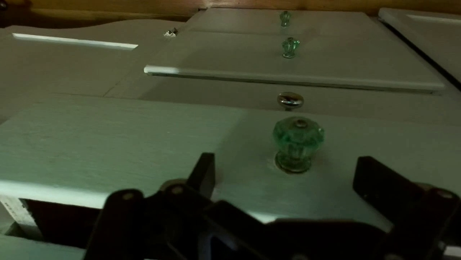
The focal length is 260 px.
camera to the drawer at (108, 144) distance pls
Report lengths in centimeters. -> 18.7 centimeters.
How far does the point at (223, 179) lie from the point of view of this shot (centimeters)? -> 16.2 centimeters.
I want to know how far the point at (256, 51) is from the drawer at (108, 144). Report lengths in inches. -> 13.6 inches.
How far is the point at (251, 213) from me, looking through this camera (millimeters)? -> 143 millimeters.
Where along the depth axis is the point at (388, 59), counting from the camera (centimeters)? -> 43.7 centimeters.
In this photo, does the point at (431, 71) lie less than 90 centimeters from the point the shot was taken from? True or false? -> True.
